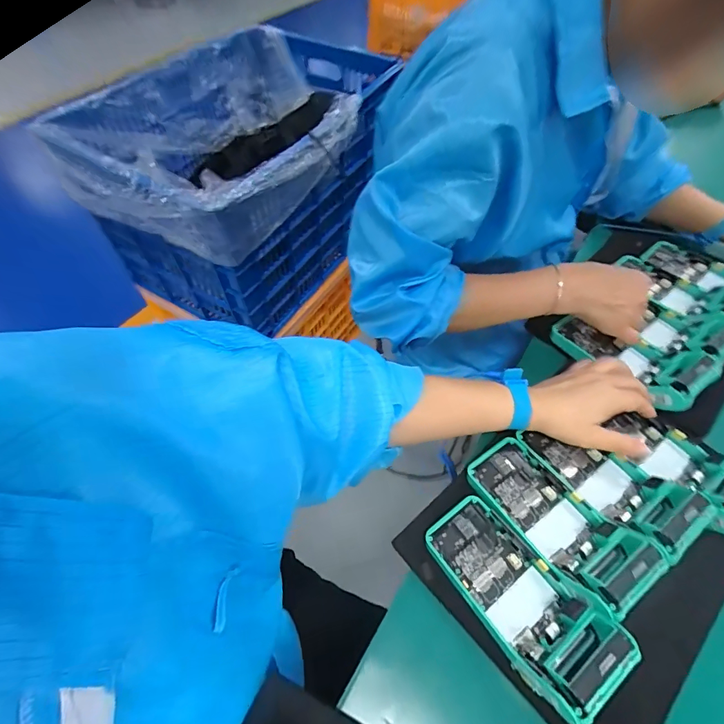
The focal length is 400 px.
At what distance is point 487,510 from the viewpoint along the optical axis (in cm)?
40.8

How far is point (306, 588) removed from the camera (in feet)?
1.92

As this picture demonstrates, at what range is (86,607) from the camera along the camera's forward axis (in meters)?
0.15

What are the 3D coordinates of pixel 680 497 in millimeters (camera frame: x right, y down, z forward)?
(298, 127, 372)

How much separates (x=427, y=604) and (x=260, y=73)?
3.625 feet

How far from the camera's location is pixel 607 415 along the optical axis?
41.7 centimetres

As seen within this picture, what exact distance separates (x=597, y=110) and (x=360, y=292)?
0.33 meters

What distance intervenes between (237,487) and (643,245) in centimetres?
71.7

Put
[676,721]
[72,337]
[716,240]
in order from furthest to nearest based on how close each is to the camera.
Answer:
[716,240], [676,721], [72,337]

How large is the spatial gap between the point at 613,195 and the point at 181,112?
856 mm

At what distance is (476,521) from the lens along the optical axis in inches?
15.83

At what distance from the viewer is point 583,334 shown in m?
0.54

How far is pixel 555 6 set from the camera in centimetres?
35.6

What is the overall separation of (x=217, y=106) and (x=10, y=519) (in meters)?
1.02

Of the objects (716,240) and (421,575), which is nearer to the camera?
(421,575)

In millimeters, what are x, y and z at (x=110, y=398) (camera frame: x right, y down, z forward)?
(-109, 16, 173)

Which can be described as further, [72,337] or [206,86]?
[206,86]

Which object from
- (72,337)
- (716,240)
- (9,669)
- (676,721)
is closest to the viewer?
(9,669)

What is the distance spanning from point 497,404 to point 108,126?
2.896 ft

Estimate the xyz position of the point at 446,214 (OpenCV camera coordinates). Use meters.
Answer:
(0.090, -0.157, 0.422)

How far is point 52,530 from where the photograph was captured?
0.490 feet

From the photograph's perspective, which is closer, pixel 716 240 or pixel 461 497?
pixel 461 497

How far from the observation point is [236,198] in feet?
2.03
